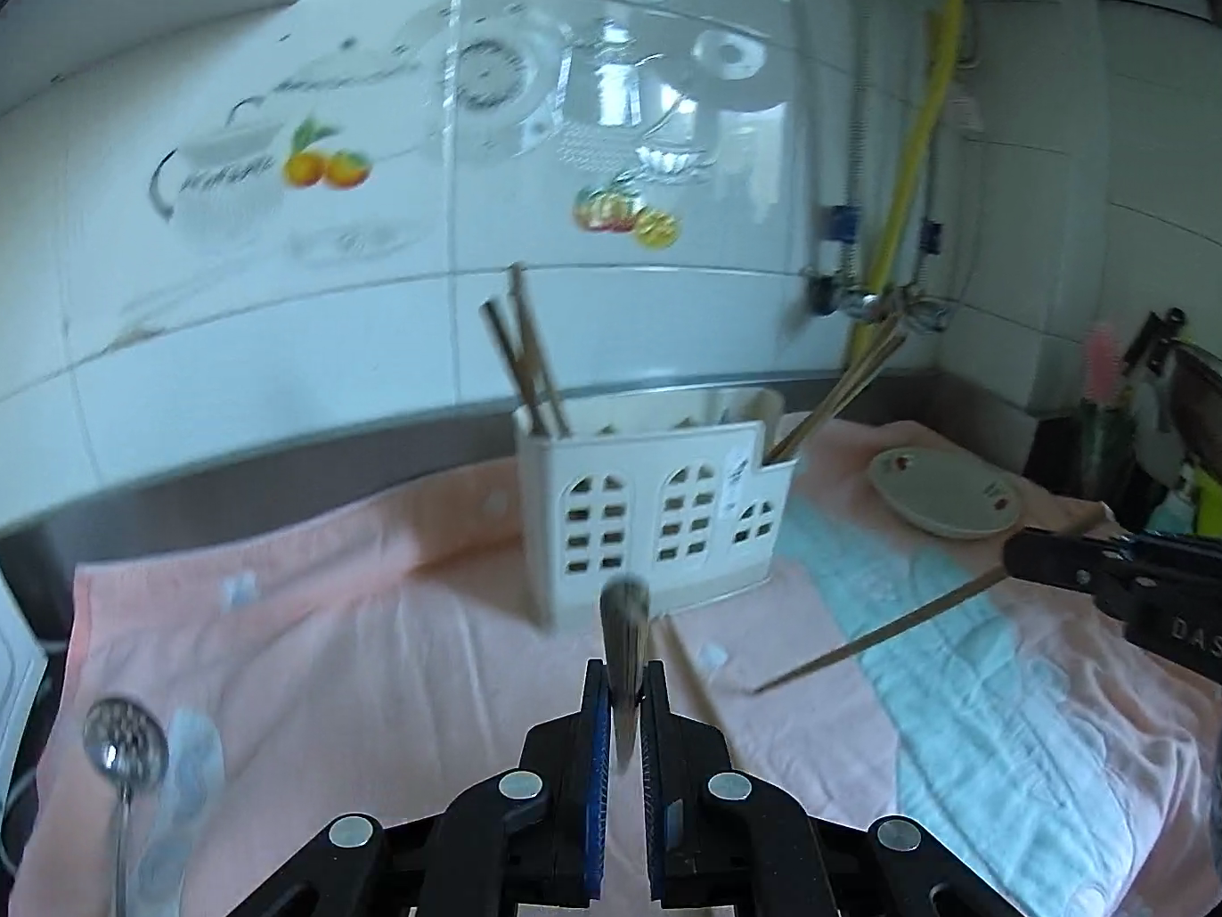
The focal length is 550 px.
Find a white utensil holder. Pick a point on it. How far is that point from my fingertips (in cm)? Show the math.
Where the fingertips would meet: at (625, 681), depth ≈ 13.1 cm
White utensil holder: at (657, 487), depth ≈ 33.6 cm
Ahead = object depth − fingertip depth = 33.6 − 13.1 = 20.5 cm
Right of the fingertips ≈ 1.9 cm
Down from the fingertips ≈ -6.6 cm
Straight-line distance = √(ahead² + right² + down²) = √(20.5² + 1.9² + (-6.6)²) = 21.6 cm
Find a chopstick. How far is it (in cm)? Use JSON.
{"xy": [855, 379], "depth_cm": 33.2}
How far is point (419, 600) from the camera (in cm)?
39.0
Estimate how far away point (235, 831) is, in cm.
21.0
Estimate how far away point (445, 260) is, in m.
0.361
